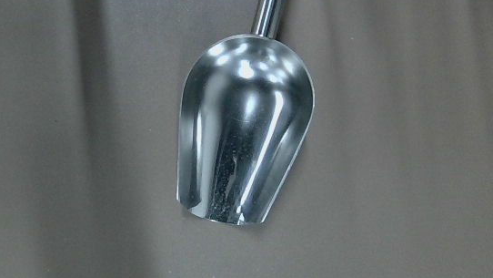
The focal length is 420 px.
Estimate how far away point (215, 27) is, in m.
0.349
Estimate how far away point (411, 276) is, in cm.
34.4
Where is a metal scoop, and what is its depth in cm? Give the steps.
Position in the image: (247, 98)
Edge pixels: (195, 63), (312, 86)
Span in the image = √((312 - 195)² + (86 - 63)²) = 119 px
Actual span ≈ 8.6 cm
Depth = focal length × actual span / span in the image = 420 × 8.6 / 119 = 30.4 cm
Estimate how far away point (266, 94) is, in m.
0.308
